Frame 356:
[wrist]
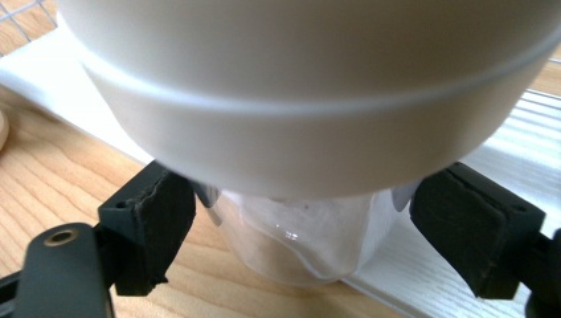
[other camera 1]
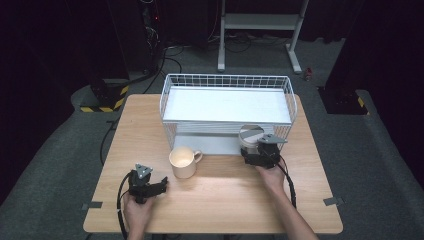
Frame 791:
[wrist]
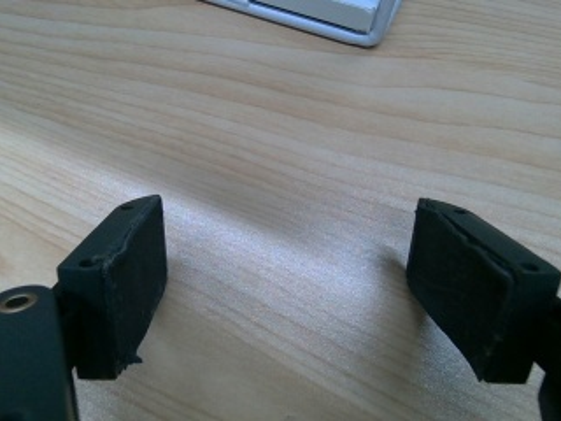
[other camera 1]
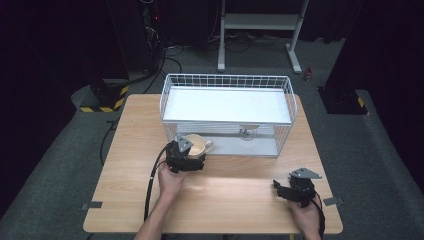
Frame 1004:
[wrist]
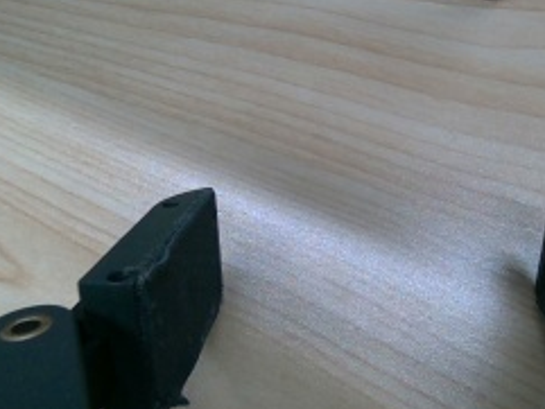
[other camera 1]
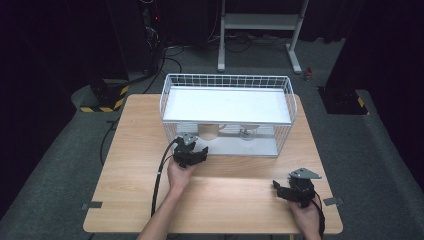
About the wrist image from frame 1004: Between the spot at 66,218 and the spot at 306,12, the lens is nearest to the spot at 66,218.
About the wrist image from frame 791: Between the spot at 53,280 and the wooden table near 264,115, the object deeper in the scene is the wooden table near 264,115.
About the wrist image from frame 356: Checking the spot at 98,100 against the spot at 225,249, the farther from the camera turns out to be the spot at 98,100.
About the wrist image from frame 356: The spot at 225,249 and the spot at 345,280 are 59mm apart.
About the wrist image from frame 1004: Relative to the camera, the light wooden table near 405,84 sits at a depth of 130mm.
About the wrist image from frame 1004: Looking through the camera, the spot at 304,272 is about 108mm away.
